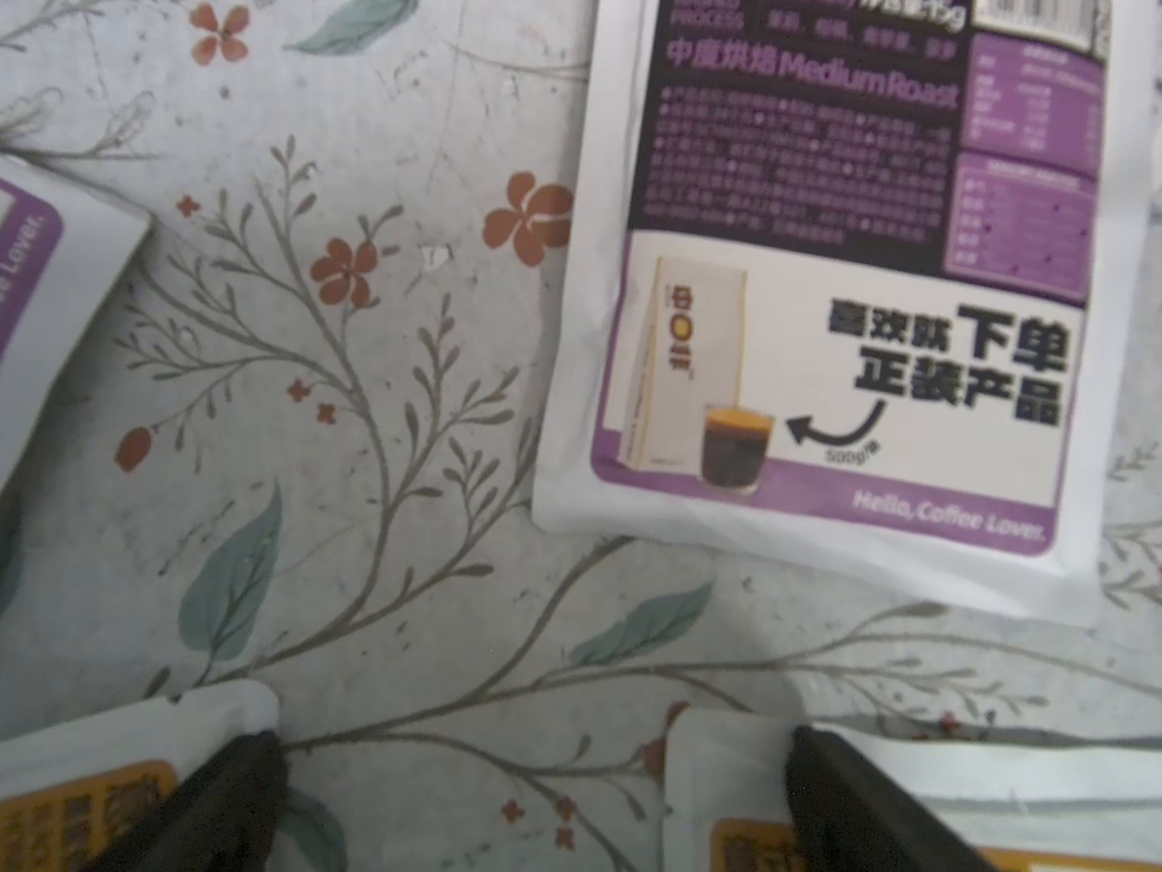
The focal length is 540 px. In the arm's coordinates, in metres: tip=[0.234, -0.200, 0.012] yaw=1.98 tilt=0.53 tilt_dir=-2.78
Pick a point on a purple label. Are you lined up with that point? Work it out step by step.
Purple label: pixel (1037, 89)
Going straight down, the gripper lands at: (529, 758)
Error right in the picture ~ 0.084 m
Error up in the picture ~ 0.106 m
Picture right, in the arm's axes = (cos(yaw), sin(yaw)) = (cos(1.98), sin(1.98)) = (-0.398, 0.917)
Picture up, in the arm's axes = (-sin(yaw), cos(yaw)) = (-0.917, -0.398)
Move = error right * picture right + error up * picture up = 0.084 * (-0.398, 0.917) + 0.106 * (-0.917, -0.398) = (-0.131, 0.035) m
Goal = tip + move = (0.234, -0.200) + (-0.131, 0.035) = (0.103, -0.165) m
Distance to move = sqrt((-0.131)**2 + 0.035**2) = 0.136 m
Lined up (within 0.02 m)? 0.136 >= 0.02, so no
